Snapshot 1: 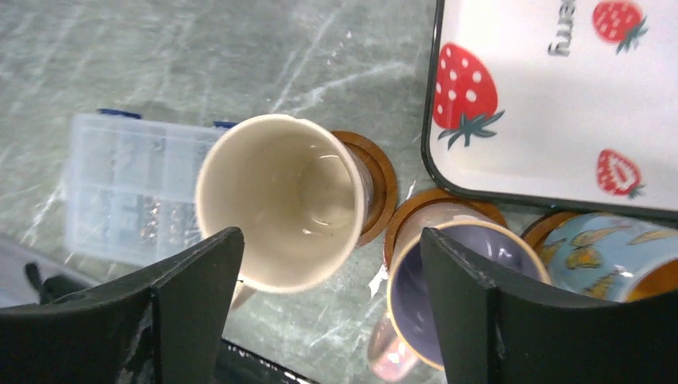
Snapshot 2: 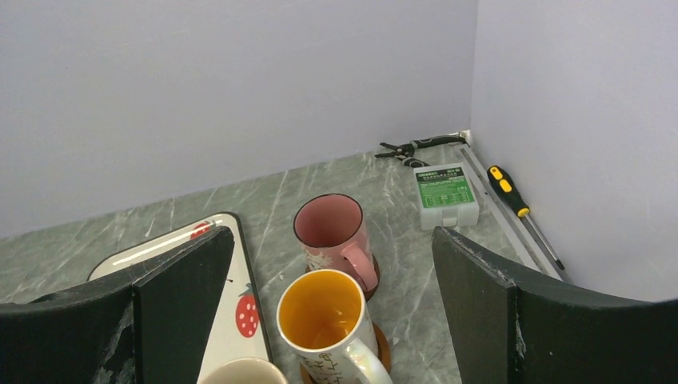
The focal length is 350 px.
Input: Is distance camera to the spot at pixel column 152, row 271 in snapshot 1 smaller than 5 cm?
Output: No.
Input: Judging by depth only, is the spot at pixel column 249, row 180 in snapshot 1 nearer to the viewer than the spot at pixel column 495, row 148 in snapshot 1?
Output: Yes.
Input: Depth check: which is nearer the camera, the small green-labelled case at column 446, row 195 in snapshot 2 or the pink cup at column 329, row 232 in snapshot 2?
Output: The pink cup.
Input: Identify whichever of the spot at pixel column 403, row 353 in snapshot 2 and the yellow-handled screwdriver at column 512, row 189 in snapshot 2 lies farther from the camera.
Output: The yellow-handled screwdriver at column 512, row 189 in snapshot 2.
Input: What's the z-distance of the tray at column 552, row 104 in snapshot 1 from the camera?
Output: 28.5 cm.
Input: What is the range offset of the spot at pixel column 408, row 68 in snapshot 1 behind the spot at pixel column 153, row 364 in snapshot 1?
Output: 22.6 cm.
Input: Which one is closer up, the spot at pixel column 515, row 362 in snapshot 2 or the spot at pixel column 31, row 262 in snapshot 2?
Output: The spot at pixel column 515, row 362 in snapshot 2.
